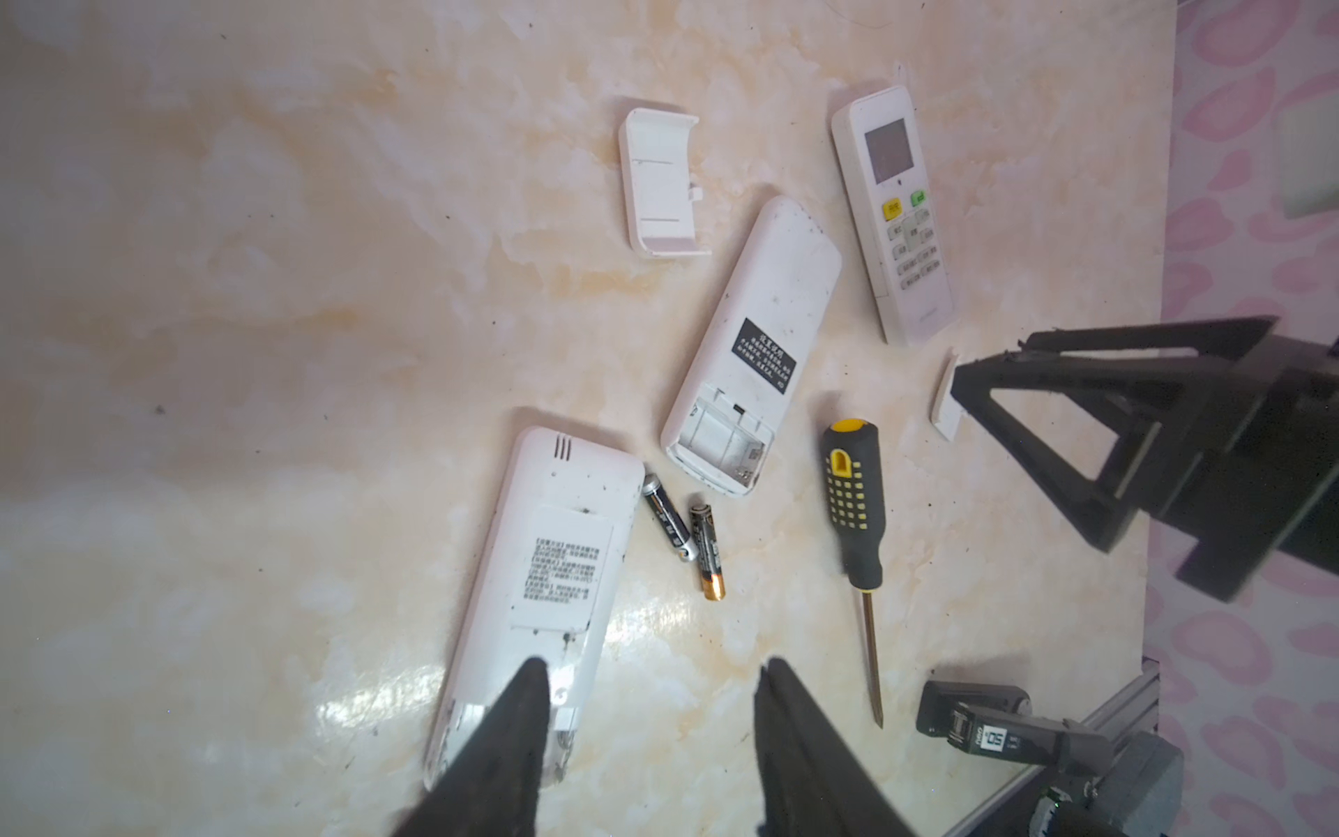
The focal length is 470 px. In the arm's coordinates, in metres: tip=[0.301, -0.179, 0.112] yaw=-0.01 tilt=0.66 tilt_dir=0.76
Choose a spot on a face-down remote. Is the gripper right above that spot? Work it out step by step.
Face-down remote: at (558, 550)
Going straight down, the gripper lands at: (527, 561)
Gap right in the picture ~ 0.011 m
Gap up in the picture ~ 0.002 m
Picture right, in the arm's axes = (cos(yaw), sin(yaw)) = (cos(-0.01), sin(-0.01)) = (1.000, -0.010)
Picture up, in the arm's axes = (-sin(yaw), cos(yaw)) = (0.010, 1.000)
Move = gap right * picture right + gap up * picture up = 0.011 * (1.000, -0.010) + 0.002 * (0.010, 1.000) = (0.011, 0.002) m
New position = tip + move = (0.301, -0.179) + (0.011, 0.002) = (0.312, -0.177) m
Distance to move = sqrt(0.011**2 + 0.002**2) = 0.011 m
Lined up (within 0.02 m)? 0.011 < 0.02, so yes
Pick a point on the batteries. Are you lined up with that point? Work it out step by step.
Batteries: at (706, 550)
Going straight down, the gripper lands at: (527, 561)
Gap right in the picture ~ 0.085 m
Gap up in the picture ~ -0.010 m, ignoring height (the point only appears above the landing spot because of the viewpoint)
Picture right, in the arm's axes = (cos(yaw), sin(yaw)) = (cos(-0.01), sin(-0.01)) = (1.000, -0.010)
Picture up, in the arm's axes = (-sin(yaw), cos(yaw)) = (0.010, 1.000)
Move = gap right * picture right + gap up * picture up = 0.085 * (1.000, -0.010) + (-0.010) * (0.010, 1.000) = (0.085, -0.011) m
New position = tip + move = (0.301, -0.179) + (0.085, -0.011) = (0.386, -0.190) m
Distance to move = sqrt(0.085**2 + (-0.011)**2) = 0.086 m
Lined up (within 0.02 m)? 0.086 >= 0.02, so no
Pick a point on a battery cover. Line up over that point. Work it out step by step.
Battery cover: at (659, 181)
Going straight down, the gripper lands at: (527, 561)
Gap right in the picture ~ 0.061 m
Gap up in the picture ~ 0.146 m
Picture right, in the arm's axes = (cos(yaw), sin(yaw)) = (cos(-0.01), sin(-0.01)) = (1.000, -0.010)
Picture up, in the arm's axes = (-sin(yaw), cos(yaw)) = (0.010, 1.000)
Move = gap right * picture right + gap up * picture up = 0.061 * (1.000, -0.010) + 0.146 * (0.010, 1.000) = (0.062, 0.145) m
New position = tip + move = (0.301, -0.179) + (0.062, 0.145) = (0.363, -0.034) m
Distance to move = sqrt(0.062**2 + 0.145**2) = 0.158 m
Lined up already (within 0.02 m)? 0.158 >= 0.02, so no
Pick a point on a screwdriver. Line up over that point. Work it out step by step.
Screwdriver: at (851, 501)
Going straight down, the gripper lands at: (527, 561)
Gap right in the picture ~ 0.168 m
Gap up in the picture ~ 0.006 m
Picture right, in the arm's axes = (cos(yaw), sin(yaw)) = (cos(-0.01), sin(-0.01)) = (1.000, -0.010)
Picture up, in the arm's axes = (-sin(yaw), cos(yaw)) = (0.010, 1.000)
Move = gap right * picture right + gap up * picture up = 0.168 * (1.000, -0.010) + 0.006 * (0.010, 1.000) = (0.168, 0.004) m
New position = tip + move = (0.301, -0.179) + (0.168, 0.004) = (0.469, -0.175) m
Distance to move = sqrt(0.168**2 + 0.004**2) = 0.168 m
Lined up already (within 0.02 m)? 0.168 >= 0.02, so no
